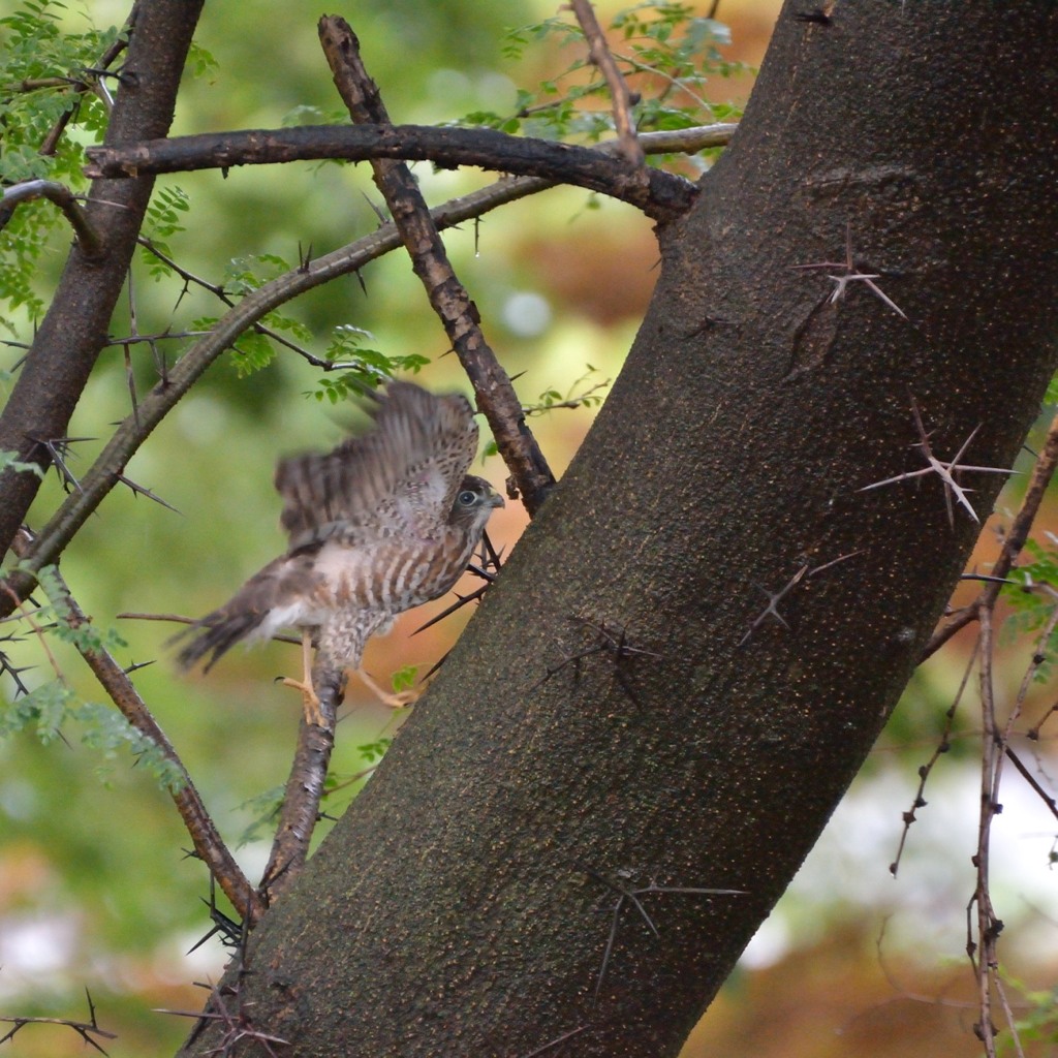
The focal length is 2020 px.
What's the physical length of the thorny branch at x=438, y=274? Use a full sentence.

The estimated length of the thorny branch at x=438, y=274 is 0.38 m.

What's the distance between the thorny branch at x=438, y=274 and the hawk at x=364, y=534? Use a full sentence.

The actual distance between the thorny branch at x=438, y=274 and the hawk at x=364, y=534 is close to 0.42 m.

